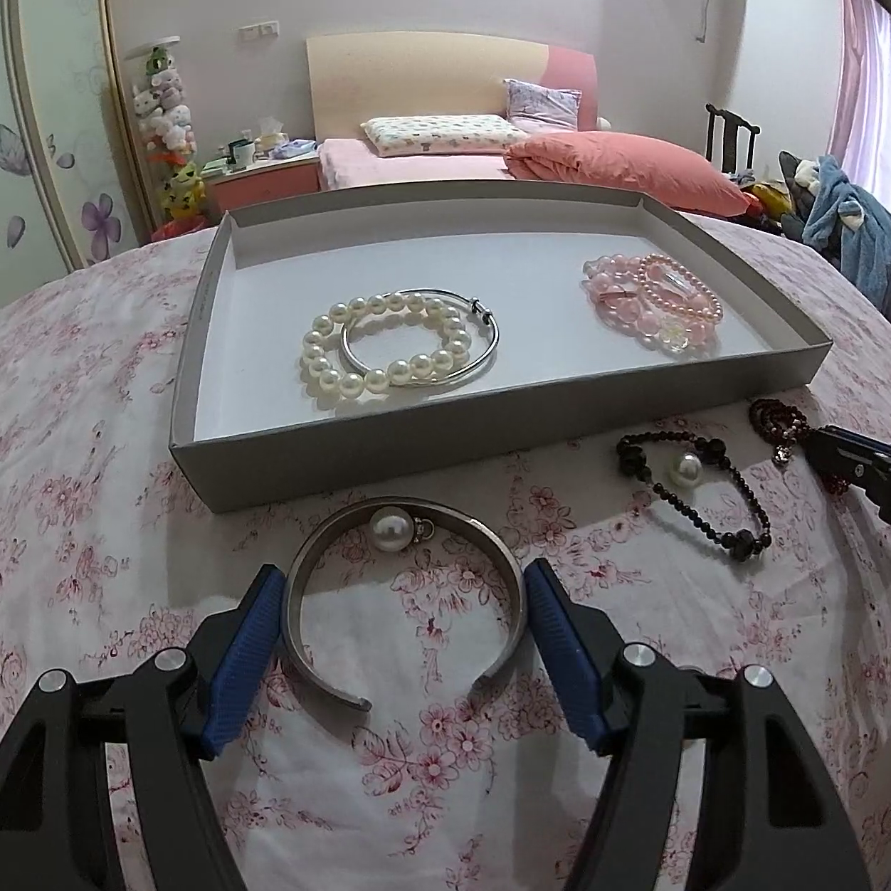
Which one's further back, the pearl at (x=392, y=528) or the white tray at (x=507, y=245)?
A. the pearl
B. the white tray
B. the white tray
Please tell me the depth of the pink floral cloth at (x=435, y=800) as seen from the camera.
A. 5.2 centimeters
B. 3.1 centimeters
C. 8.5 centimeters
C. 8.5 centimeters
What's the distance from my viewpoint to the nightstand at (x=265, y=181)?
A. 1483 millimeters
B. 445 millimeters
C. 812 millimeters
A. 1483 millimeters
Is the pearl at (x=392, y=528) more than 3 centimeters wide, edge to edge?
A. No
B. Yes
A. No
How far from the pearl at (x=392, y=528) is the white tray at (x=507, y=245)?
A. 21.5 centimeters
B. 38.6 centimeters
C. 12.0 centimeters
A. 21.5 centimeters
